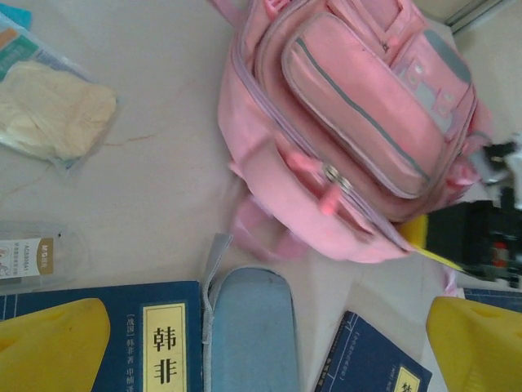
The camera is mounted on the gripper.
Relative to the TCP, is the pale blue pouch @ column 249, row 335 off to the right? nope
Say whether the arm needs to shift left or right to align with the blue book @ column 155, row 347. left
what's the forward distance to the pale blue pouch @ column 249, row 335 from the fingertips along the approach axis 10 cm
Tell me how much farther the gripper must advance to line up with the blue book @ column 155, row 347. 9 cm
